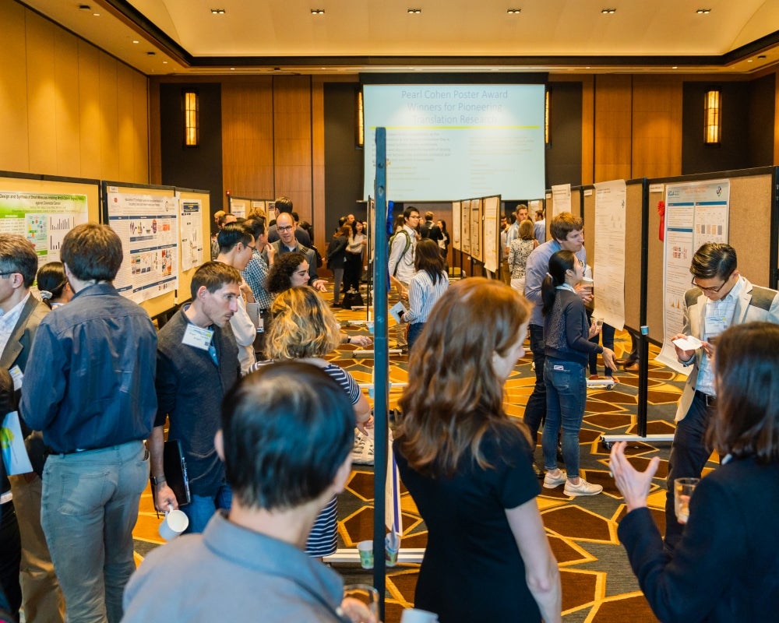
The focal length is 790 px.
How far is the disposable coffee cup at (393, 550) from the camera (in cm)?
245.5
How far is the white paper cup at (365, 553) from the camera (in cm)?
180.4
